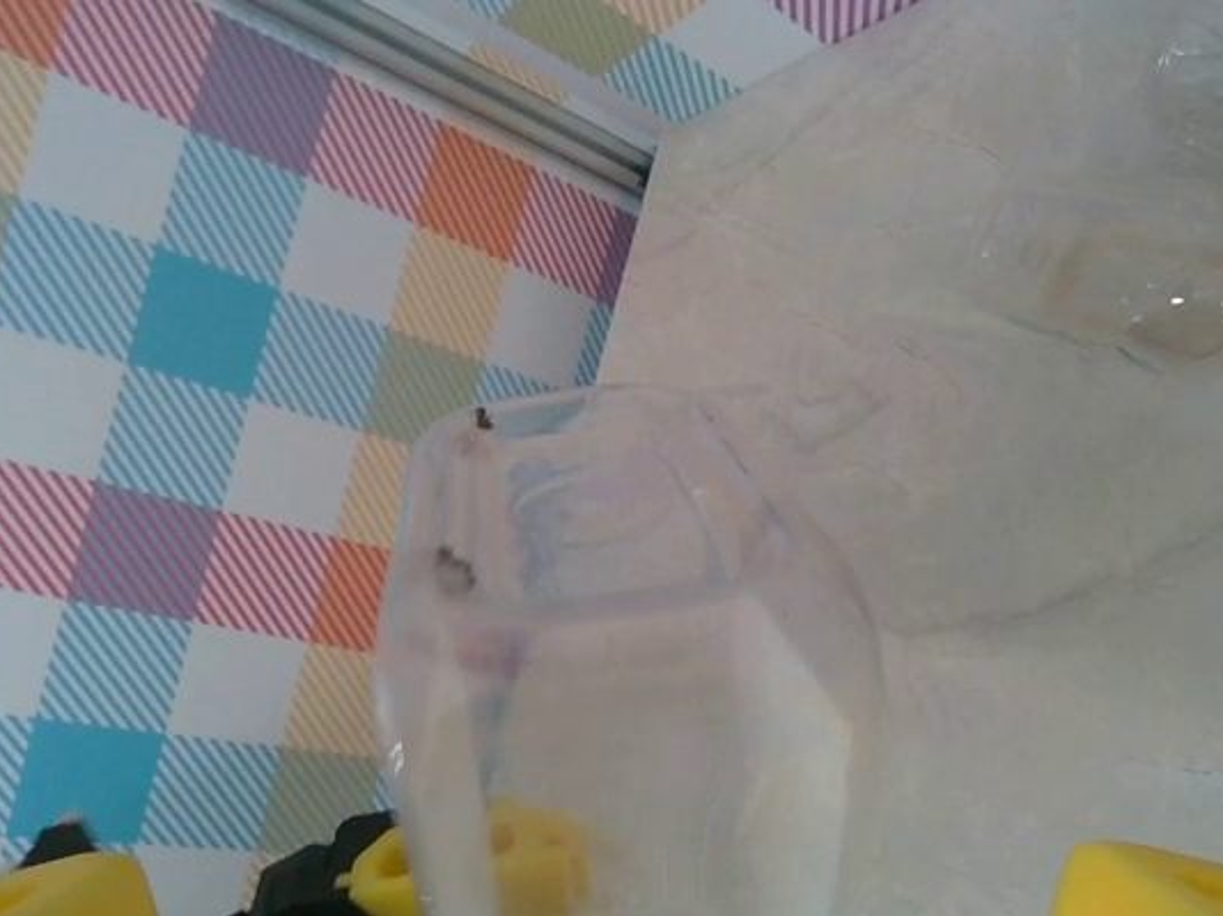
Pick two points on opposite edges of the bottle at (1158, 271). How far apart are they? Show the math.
Actual size: about 6.2 cm
Edge pixels: (1134, 357), (1177, 205)
Size in the image = sqrt((1177 - 1134)^2 + (357 - 205)^2) = 158 px
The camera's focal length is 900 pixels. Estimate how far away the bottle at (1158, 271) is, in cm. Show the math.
Distance = focal length * actual size / size in the image = 900 * 6.2 / 158 = 35.3 cm
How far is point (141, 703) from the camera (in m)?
0.664
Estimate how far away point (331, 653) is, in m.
0.730
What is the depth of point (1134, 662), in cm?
32.9
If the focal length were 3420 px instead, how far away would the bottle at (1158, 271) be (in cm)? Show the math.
Distance = focal length * actual size / size in the image = 3420 * 6.2 / 158 = 134.2 cm
